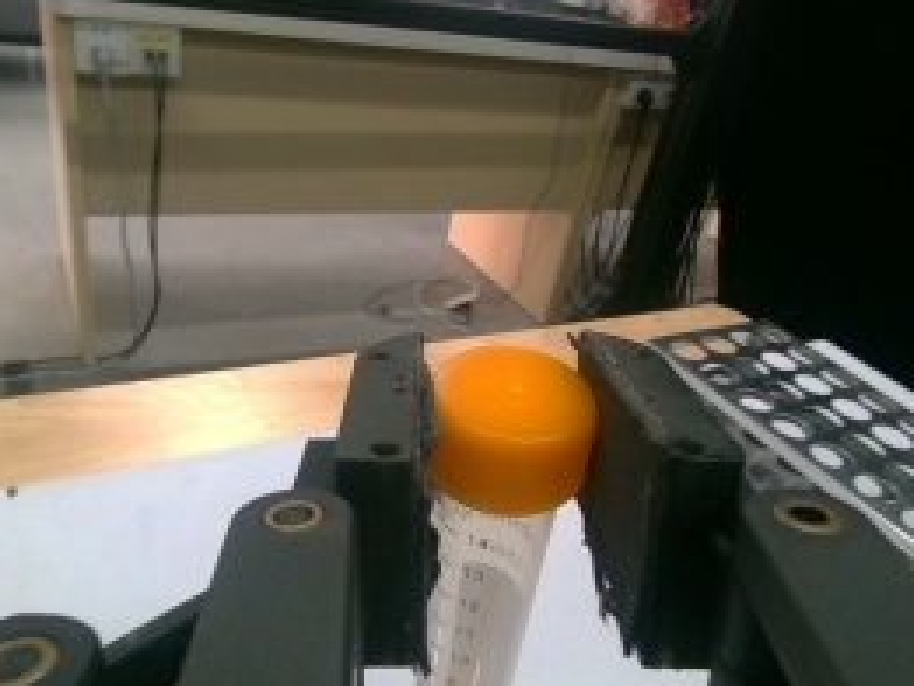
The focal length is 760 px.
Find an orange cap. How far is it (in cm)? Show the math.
Pixel: (513, 400)
Edges: (442, 430), (593, 430)
Size in pixels = 593 - 442 = 151 px
Actual size ≈ 2.0 cm
Distance = focal length · actual size / size in pixels = 760 · 2.0 / 151 = 10.1 cm
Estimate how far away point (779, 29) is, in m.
1.308
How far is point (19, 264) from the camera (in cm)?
193.1
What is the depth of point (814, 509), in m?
0.073
